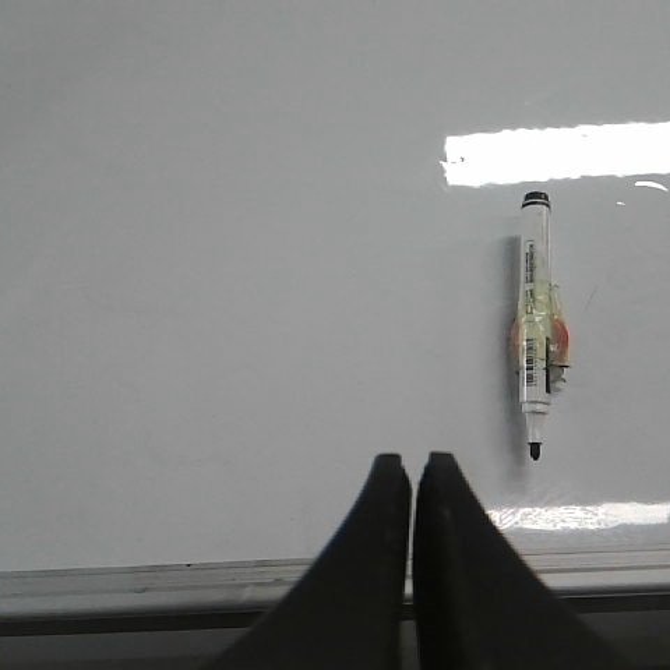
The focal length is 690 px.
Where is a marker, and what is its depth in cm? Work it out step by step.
Pixel: (539, 328)
Opposite edges: (540, 191), (540, 455)
Span in the image = 455 - 191 = 264 px
Physical span ~ 13.5 cm
Distance from the camera = focal length * physical span / span in the image = 690 * 13.5 / 264 = 35.3 cm
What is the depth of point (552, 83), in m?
0.412
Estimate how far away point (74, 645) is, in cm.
30.8
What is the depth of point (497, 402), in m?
0.345
